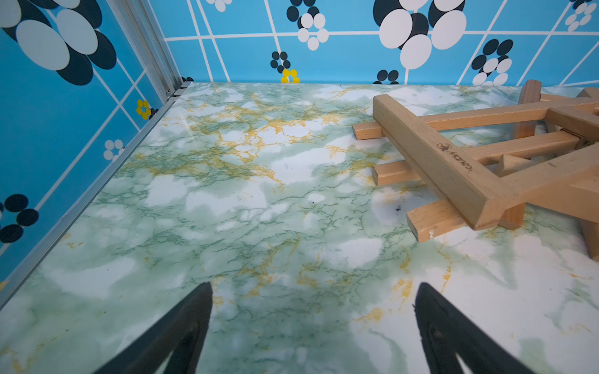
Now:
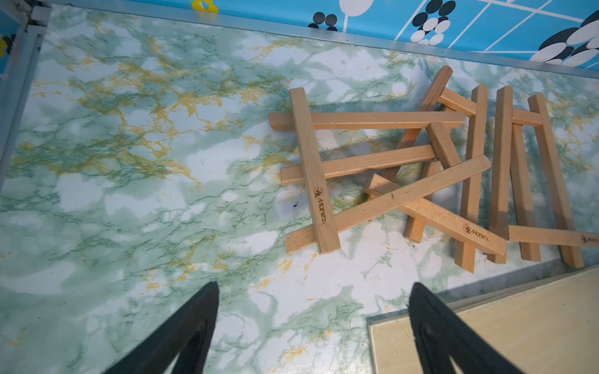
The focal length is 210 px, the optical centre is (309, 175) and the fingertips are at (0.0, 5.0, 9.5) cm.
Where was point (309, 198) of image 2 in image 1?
[432, 160]
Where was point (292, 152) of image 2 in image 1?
[381, 158]
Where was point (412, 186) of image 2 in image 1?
[576, 154]
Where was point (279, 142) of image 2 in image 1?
[365, 150]
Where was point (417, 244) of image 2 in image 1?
out of view
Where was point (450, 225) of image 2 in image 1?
out of view
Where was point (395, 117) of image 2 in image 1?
[499, 110]
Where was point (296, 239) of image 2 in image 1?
[426, 215]
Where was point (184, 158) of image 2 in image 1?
[269, 163]
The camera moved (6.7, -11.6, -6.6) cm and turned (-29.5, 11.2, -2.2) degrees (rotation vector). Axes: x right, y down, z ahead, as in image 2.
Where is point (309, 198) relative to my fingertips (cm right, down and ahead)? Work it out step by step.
Match in image 1: (432, 160)
Lens distortion: small
With the camera's turn undone = (432, 160) rotated by (29.5, -11.2, 2.2) degrees = (400, 48)
Shift in y = 48 − 198 = -150 px
Pixels from centre = 48 − 175 = -127 px
Depth = (focal length × move down − pixels from centre × move ahead) ÷ shift = (210 × (-11.6) − (-127) × (-6.6)) ÷ (-150) = (-2436 − 838.2) ÷ (-150) = -3274.2 ÷ (-150) = 21.8 cm
Right of the camera ≈ 0.0 cm
Down from the camera ≈ 2.2 cm
Offset = (right, down, depth) − fingertips = (0.0, 2.2, 21.8) − (0.0, 5.0, 9.5) = (0.0, -2.8, 12.3) cm
If I closed now, would that point be between the fingertips? no
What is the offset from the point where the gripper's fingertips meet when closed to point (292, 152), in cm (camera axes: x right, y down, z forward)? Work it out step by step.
Match in image 1: (381, 158)
Lens distortion: small
With the camera's turn undone = (381, 158) rotated by (29.5, -11.2, 2.2) degrees = (349, 40)
Shift in y = 40 − 152 = -112 px
Pixels from centre = 40 − 175 = -135 px
Depth = (focal length × move down − pixels from centre × move ahead) ÷ shift = (210 × (-11.6) − (-135) × (-6.6)) ÷ (-112) = (-2436 − 891) ÷ (-112) = -3327 ÷ (-112) = 29.7 cm
Right of the camera ≈ -2.4 cm
Down from the camera ≈ -3.1 cm
Offset = (right, down, depth) − fingertips = (-2.4, -3.1, 29.7) − (0.0, 5.0, 9.5) = (-2.4, -8.1, 20.2) cm
If I closed now, would that point be between the fingertips? no
